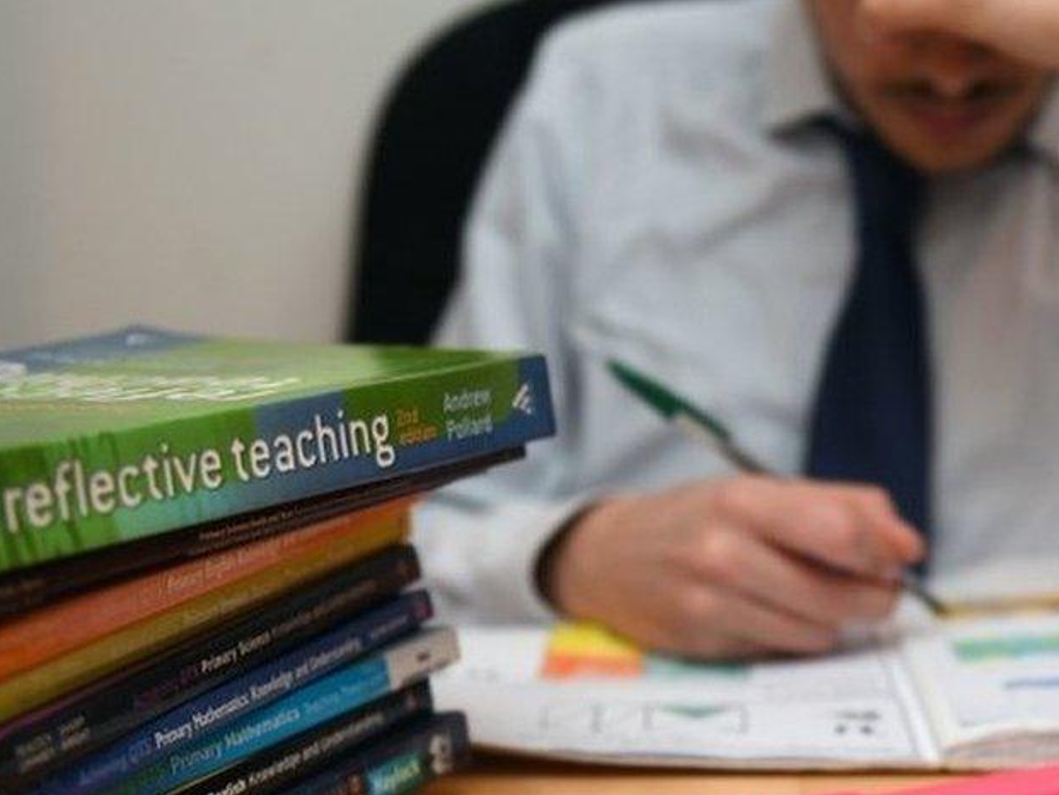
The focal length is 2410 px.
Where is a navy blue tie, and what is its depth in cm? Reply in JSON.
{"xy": [879, 342], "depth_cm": 140.4}
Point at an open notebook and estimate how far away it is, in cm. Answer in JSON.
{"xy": [865, 696], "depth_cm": 110.3}
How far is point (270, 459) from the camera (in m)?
0.887
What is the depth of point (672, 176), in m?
1.499
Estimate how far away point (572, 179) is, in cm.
150.9
